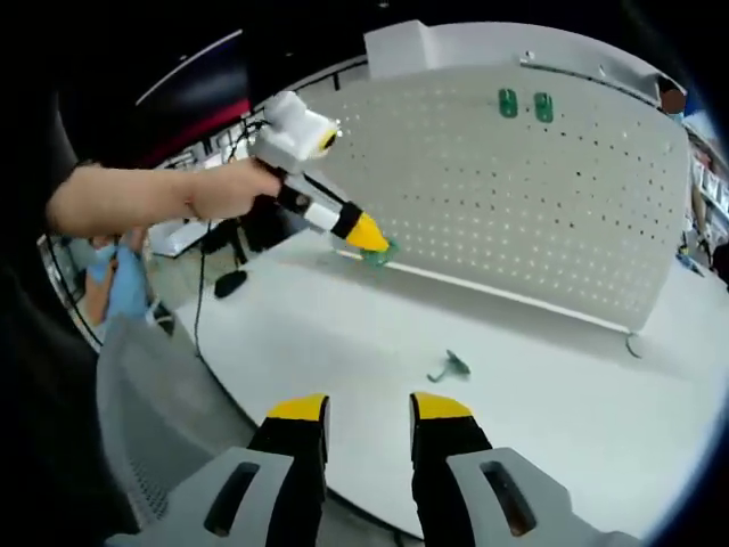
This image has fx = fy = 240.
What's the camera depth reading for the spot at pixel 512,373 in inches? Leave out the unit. 10.0
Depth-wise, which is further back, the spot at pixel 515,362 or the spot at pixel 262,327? spot at pixel 262,327
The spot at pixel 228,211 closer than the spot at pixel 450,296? Yes
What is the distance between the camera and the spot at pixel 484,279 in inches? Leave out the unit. 15.4
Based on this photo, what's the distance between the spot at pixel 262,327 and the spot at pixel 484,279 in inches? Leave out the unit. 15.7
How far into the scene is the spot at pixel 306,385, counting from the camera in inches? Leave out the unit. 11.3
